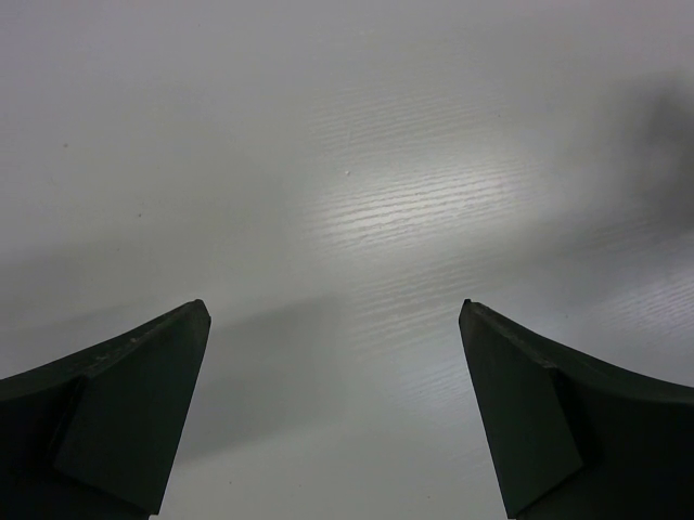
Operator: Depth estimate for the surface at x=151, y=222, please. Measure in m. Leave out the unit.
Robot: 0.228
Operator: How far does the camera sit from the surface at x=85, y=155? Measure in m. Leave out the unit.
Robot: 0.220
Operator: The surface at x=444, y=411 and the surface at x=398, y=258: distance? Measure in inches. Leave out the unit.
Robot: 4.0
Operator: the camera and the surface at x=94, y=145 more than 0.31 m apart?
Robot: no
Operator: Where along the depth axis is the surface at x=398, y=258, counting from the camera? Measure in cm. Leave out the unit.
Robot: 25.9
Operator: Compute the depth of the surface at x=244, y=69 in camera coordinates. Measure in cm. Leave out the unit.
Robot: 23.6
